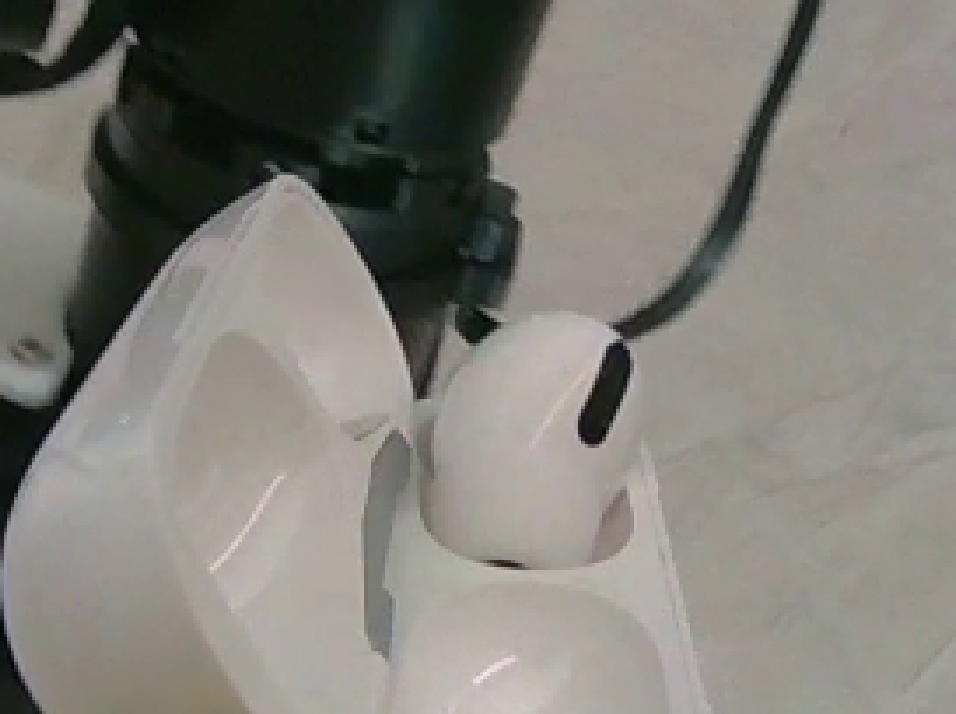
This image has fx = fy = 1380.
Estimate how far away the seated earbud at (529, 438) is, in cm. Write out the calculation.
True size ≈ 1.5 cm
Edge pixels: (426, 427), (638, 451)
Size in pixels = sqrt((638 - 426)^2 + (451 - 427)^2) = 213 px
Distance = focal length * true size / size in pixels = 1380 * 1.5 / 213 = 9.7 cm
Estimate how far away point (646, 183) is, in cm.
51.2
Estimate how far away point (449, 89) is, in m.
0.180
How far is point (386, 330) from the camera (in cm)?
11.0
